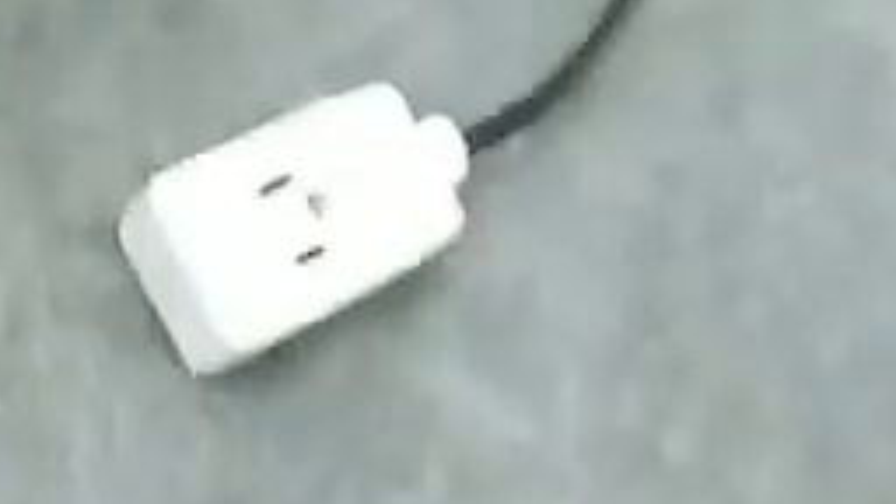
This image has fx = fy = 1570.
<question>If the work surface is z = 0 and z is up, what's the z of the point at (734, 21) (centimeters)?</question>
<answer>About 0.0cm.</answer>
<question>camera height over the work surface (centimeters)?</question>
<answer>About 22.5cm.</answer>
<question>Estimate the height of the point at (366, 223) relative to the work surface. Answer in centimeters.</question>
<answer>About 1.5cm.</answer>
